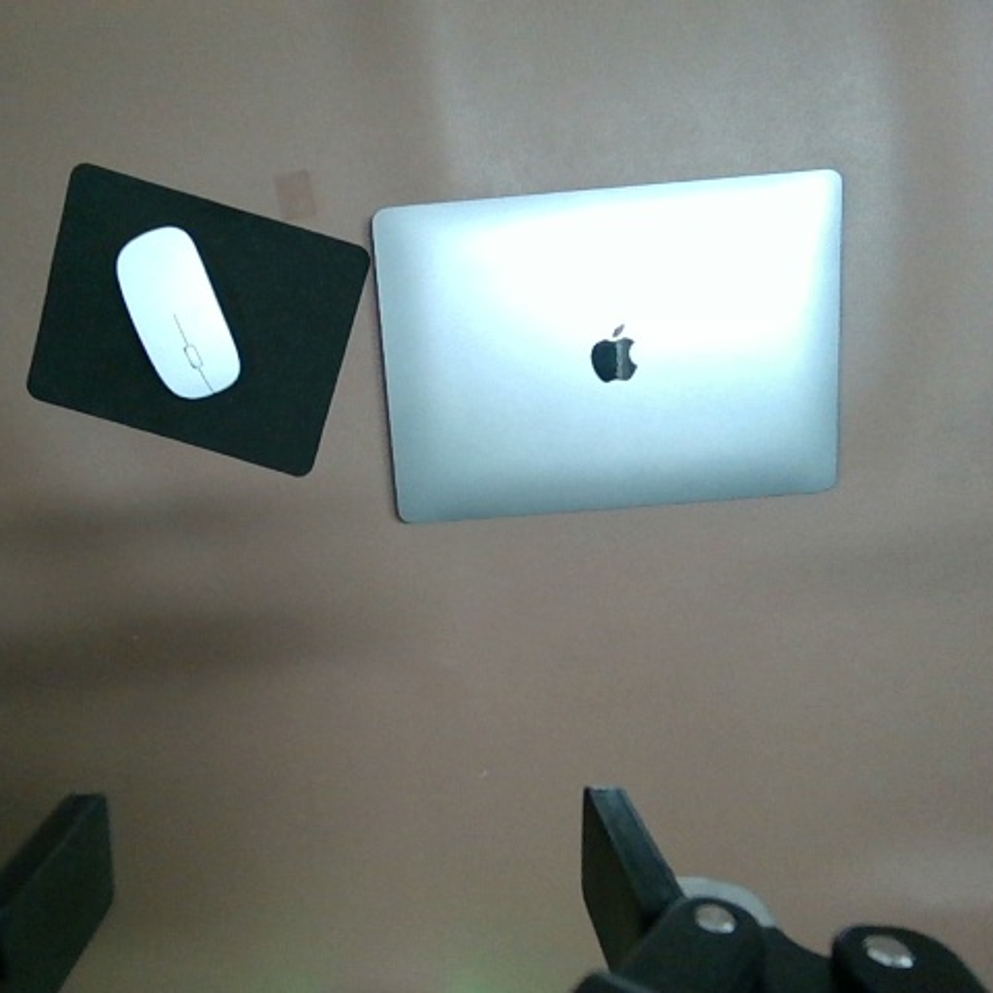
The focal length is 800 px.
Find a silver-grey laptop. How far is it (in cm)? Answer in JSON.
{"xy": [598, 350], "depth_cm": 53.5}
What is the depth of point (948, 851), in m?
0.608
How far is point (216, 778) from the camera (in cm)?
61.2
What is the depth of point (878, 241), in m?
0.521
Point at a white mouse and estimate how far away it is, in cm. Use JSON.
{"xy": [168, 290], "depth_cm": 51.9}
